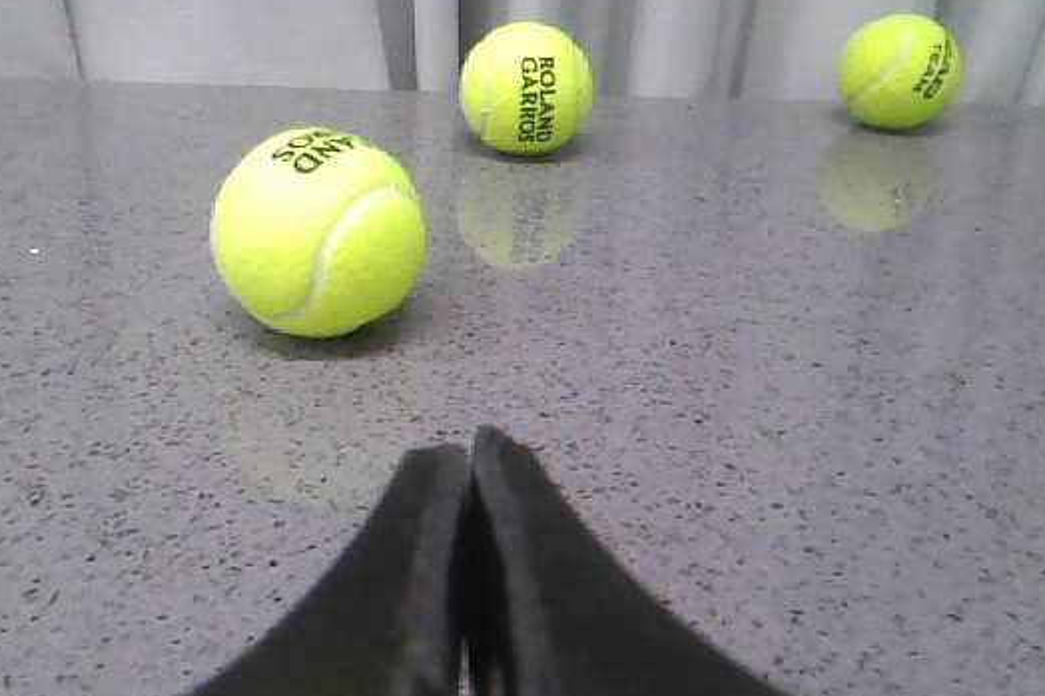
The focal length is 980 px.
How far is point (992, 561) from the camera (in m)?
0.23
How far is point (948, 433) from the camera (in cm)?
28.5
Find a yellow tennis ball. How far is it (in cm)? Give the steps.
Position in the image: (900, 62)
Edge pixels: (901, 14), (901, 126)
Size in the image = 126 - 14 = 112 px
Real size ≈ 6.3 cm
Depth = focal length · real size / size in the image = 980 · 6.3 / 112 = 55.1 cm
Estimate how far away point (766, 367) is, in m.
0.32
